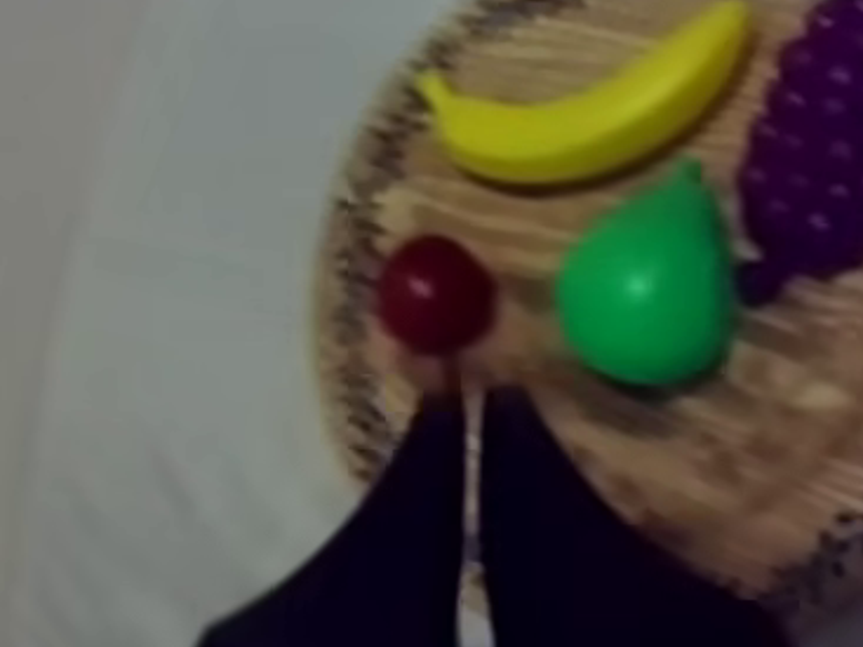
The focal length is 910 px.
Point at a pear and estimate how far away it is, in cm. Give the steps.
Position in the image: (645, 288)
Endpoints: (612, 210), (693, 380)
Size in the image = √((693 - 612)² + (380 - 210)²) = 188 px
Real size ≈ 7.1 cm
Depth = focal length · real size / size in the image = 910 · 7.1 / 188 = 34.4 cm
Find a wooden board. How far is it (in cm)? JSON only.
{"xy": [859, 417], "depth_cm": 32.7}
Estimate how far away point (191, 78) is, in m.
0.563
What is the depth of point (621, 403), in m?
0.381
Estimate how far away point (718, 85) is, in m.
0.369
